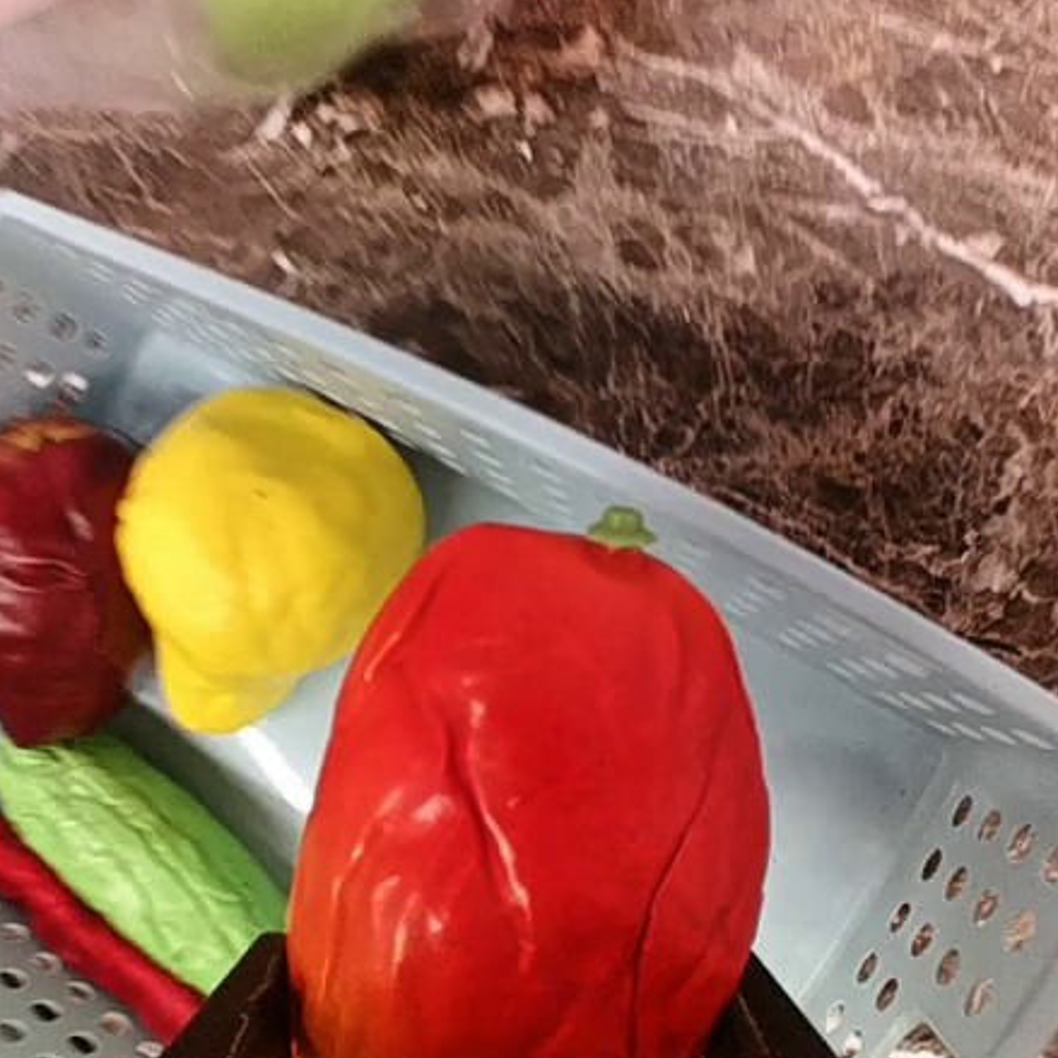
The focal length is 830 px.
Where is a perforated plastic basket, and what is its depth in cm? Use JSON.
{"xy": [965, 825], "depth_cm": 16.3}
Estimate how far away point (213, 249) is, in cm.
24.6
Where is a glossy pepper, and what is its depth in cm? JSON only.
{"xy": [536, 854], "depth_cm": 6.8}
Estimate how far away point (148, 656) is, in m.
0.197
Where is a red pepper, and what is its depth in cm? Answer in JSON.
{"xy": [1, 861], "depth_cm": 21.5}
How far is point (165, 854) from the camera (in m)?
0.190
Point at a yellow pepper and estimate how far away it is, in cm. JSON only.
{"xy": [268, 516], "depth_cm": 16.0}
